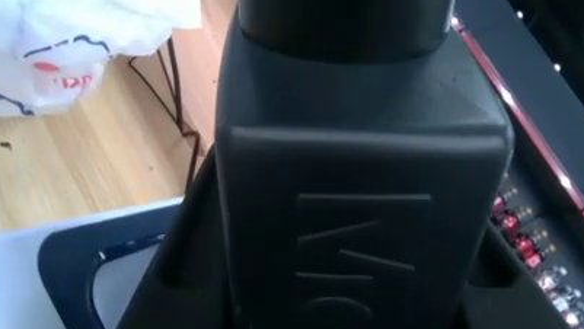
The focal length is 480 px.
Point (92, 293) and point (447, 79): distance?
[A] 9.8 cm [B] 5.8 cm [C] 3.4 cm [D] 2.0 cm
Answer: [A]
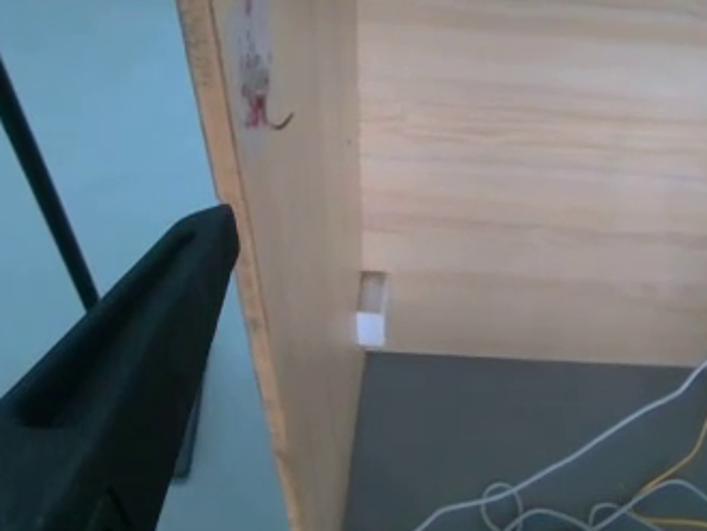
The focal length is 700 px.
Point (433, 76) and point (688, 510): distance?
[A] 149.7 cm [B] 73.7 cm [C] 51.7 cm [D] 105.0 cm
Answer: [B]
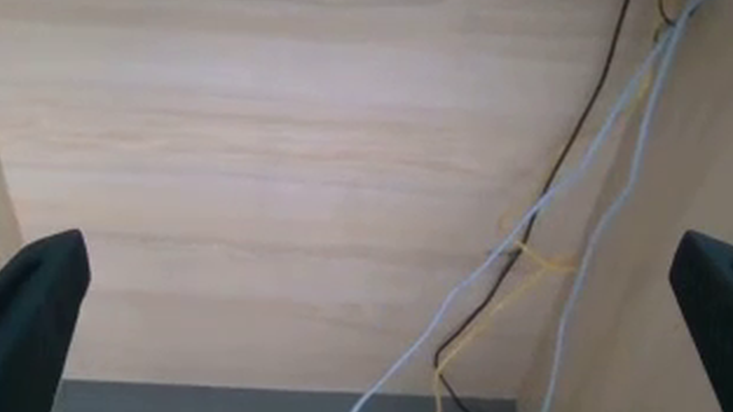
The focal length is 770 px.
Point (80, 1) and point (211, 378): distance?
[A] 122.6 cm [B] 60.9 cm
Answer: [B]
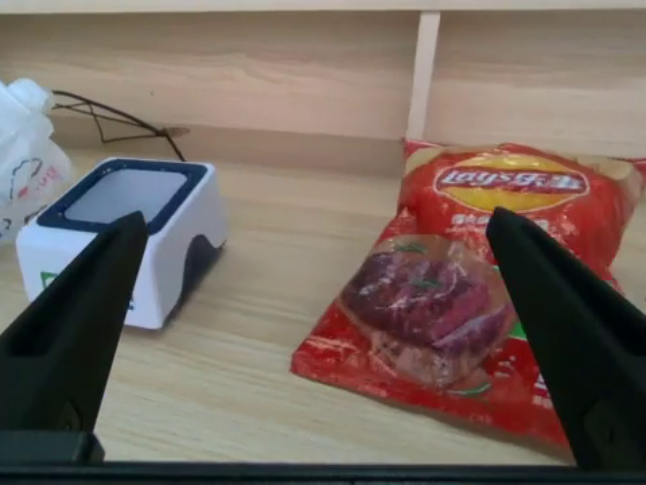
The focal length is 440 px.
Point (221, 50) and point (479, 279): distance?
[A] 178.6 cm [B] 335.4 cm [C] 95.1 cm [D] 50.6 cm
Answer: [D]
